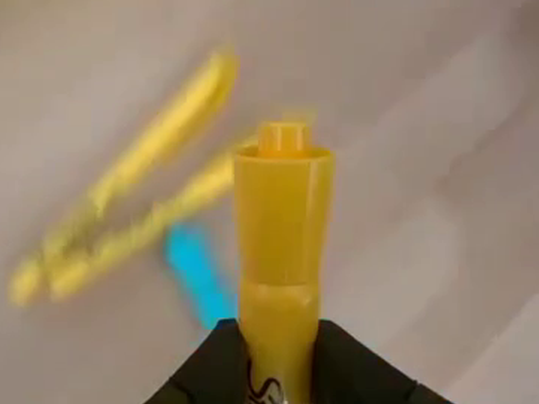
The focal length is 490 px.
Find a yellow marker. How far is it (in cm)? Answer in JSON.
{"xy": [281, 167], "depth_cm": 8.3}
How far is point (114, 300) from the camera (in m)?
0.207
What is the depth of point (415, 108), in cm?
25.5
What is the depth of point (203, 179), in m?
0.211
